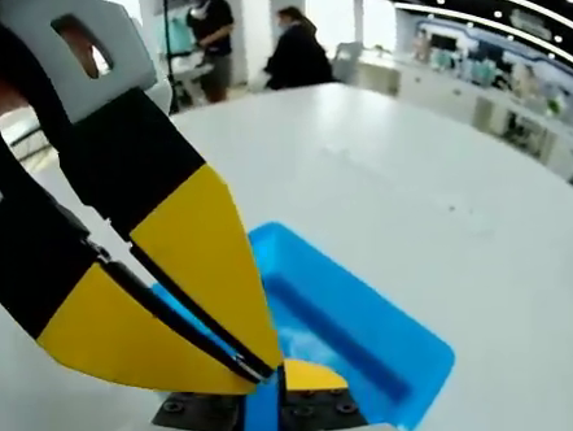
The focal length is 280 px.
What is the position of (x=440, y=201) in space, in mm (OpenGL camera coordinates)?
(226, 21, -358)

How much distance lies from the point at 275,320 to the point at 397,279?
0.124 metres

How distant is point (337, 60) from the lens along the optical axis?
1760 millimetres

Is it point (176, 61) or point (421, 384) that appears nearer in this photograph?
point (421, 384)

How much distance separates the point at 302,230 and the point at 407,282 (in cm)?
12.6

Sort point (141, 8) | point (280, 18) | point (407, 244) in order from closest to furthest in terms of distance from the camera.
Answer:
point (407, 244), point (280, 18), point (141, 8)

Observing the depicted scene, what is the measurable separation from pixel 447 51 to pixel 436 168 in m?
4.599

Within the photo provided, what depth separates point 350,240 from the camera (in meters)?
0.290

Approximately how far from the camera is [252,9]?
2930mm

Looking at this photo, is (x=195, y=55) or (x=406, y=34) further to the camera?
(x=406, y=34)

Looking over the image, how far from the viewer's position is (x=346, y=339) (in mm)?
190

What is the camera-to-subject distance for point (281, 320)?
0.209 metres

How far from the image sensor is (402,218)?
0.323 metres

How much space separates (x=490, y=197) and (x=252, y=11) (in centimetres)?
382.3

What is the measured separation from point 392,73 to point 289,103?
2.353 m

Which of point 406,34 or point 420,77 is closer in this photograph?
point 420,77

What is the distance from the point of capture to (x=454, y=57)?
10.968 ft

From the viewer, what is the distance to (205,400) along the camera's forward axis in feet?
0.223

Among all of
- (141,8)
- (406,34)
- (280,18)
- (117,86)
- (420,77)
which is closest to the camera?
(117,86)

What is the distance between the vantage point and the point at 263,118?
0.628 meters

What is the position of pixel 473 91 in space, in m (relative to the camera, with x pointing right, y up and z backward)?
(1.603, 1.040, -1.747)

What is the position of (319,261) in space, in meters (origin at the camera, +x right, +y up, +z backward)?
(0.024, -0.034, -0.199)

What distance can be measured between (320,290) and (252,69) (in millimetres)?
3988
